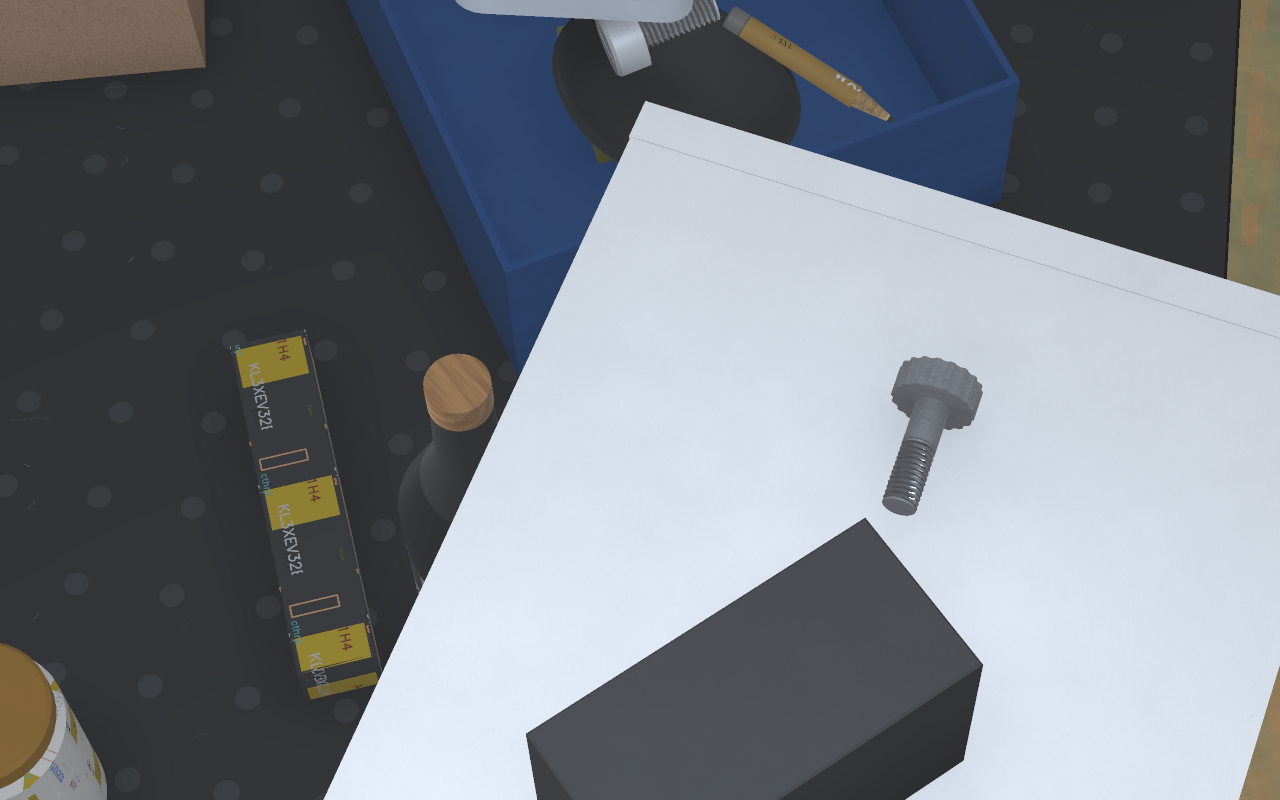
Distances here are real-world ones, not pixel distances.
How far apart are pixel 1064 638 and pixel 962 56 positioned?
72.8 cm

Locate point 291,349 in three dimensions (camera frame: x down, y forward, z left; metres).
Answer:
(-0.028, 1.545, 0.192)

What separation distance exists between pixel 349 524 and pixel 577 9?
31.4 centimetres

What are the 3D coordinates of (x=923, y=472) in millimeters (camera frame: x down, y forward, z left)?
(24, 916, -93)

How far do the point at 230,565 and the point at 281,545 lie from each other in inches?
1.99

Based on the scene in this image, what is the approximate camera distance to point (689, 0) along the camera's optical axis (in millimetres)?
1569

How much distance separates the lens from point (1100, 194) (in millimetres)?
1622

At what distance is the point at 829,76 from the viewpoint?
159.6cm

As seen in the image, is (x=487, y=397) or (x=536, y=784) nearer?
(x=536, y=784)

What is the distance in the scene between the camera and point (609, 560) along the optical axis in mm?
923

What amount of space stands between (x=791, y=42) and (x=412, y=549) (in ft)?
1.41

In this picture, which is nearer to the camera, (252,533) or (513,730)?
(513,730)

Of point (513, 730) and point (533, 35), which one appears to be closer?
point (513, 730)

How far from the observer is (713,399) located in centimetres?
95.1

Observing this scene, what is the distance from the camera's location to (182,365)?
1.58 metres

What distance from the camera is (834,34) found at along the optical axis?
167.7 centimetres

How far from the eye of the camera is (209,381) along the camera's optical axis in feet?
5.18
